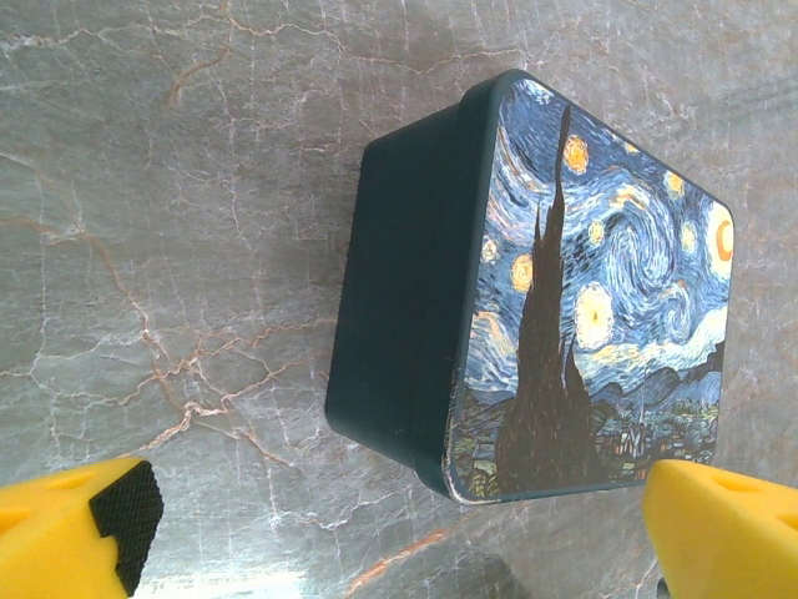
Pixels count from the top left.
In the left-right direction, the starry-night box at x=530, y=336 is displaced from the claw by 0.040 m right.
The remaining forward travel before the fingers are even with the starry-night box at x=530, y=336 is 0.061 m.
